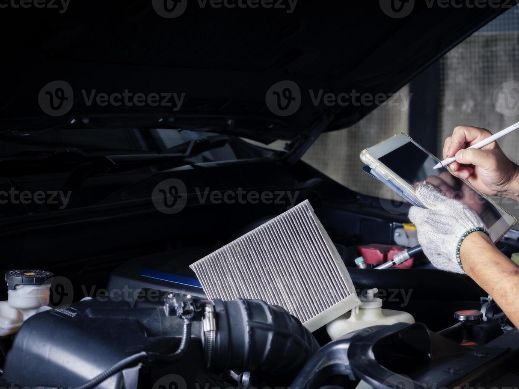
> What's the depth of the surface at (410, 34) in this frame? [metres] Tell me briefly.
The camera is 1.62 m from the surface at (410, 34).
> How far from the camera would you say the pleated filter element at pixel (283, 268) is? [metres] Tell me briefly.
1.30 m, roughly.
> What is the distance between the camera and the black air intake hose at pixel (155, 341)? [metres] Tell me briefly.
That's 1.09 m.
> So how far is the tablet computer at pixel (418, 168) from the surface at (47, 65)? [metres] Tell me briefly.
~0.57 m
